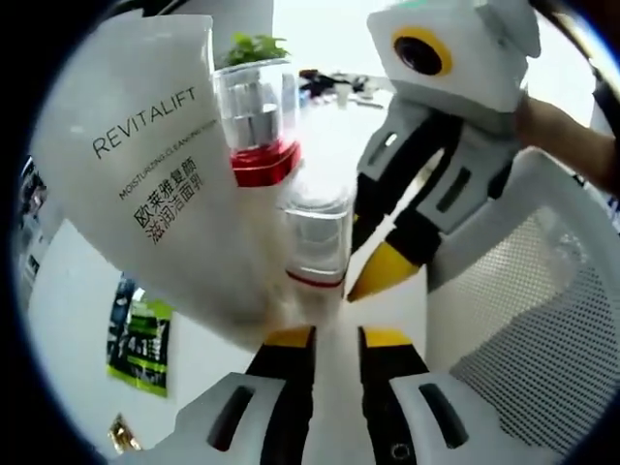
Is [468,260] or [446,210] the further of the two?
[468,260]

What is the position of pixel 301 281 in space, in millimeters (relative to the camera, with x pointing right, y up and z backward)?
(-12, -18, -87)

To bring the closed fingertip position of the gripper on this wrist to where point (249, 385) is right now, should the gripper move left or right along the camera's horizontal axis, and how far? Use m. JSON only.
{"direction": "left", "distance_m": 0.025}

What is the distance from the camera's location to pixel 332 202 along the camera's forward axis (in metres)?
0.068

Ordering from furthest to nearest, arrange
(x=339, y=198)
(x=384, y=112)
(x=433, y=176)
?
(x=384, y=112) → (x=433, y=176) → (x=339, y=198)

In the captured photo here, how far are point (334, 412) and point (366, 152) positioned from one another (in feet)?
0.585

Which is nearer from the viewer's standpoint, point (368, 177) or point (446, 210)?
point (446, 210)

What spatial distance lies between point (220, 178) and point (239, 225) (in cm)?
1.9

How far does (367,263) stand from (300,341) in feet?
0.179

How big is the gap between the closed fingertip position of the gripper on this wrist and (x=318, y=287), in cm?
4.6

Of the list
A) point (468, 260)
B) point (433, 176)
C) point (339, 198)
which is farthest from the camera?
point (468, 260)

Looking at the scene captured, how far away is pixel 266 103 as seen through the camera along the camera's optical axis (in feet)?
0.208

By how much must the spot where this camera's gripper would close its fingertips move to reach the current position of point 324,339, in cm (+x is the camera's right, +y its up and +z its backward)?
(-0.1, -2.8, -2.3)

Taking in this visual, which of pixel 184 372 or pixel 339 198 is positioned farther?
pixel 184 372

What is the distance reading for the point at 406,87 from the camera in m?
0.083

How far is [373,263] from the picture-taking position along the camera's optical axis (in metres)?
0.108

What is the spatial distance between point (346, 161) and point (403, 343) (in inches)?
12.37

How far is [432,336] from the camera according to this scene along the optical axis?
15.8 cm

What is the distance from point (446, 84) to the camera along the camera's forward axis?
0.195 ft

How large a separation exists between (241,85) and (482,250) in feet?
0.706

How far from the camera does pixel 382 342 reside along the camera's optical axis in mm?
84

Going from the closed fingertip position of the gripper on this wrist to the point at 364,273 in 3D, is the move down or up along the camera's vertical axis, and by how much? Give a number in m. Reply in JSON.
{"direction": "up", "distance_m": 0.031}

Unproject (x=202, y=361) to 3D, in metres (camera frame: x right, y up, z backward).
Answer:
(-0.104, -0.101, -0.124)

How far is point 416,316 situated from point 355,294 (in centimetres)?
8.2

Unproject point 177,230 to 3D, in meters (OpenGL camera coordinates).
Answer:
(-0.035, 0.002, -0.038)

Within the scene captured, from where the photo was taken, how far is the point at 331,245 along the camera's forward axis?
2.92 inches

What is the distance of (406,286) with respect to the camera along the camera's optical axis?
0.590 feet
